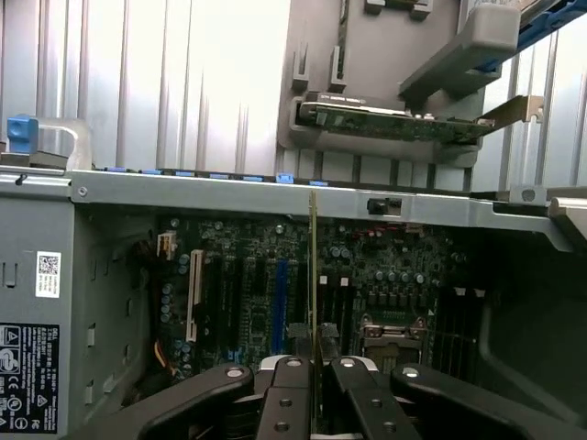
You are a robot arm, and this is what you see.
1. Quick one: depth of the spot at pixel [482, 165]?
381 millimetres.
2. Depth of the spot at pixel [269, 171] from the viewer?
366 millimetres.
3. between the spot at pixel [472, 263] and the spot at pixel [33, 416] which is further from camera
The spot at pixel [472, 263].
4. What's the camera depth reading for the spot at pixel [291, 131]?
351 millimetres.
5. From the viewpoint of this shot, is the spot at pixel [58, 222] under 400 millimetres away? Write 1 for yes and 0 for no.
1
